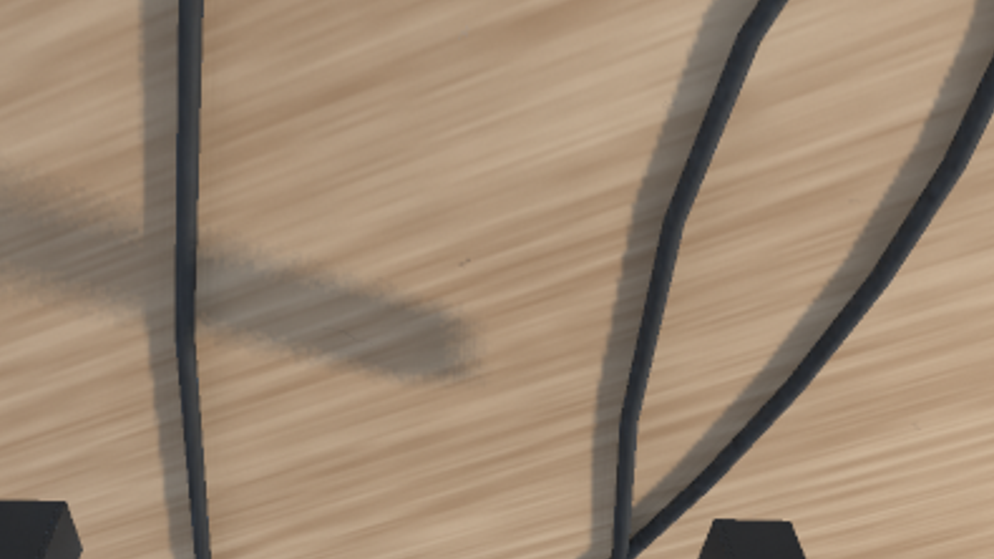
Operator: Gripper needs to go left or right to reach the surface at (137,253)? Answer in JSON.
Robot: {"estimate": "left"}
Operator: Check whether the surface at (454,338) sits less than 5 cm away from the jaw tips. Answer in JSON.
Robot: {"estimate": true}
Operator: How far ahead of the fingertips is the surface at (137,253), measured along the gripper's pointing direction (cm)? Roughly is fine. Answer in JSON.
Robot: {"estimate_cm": 2}
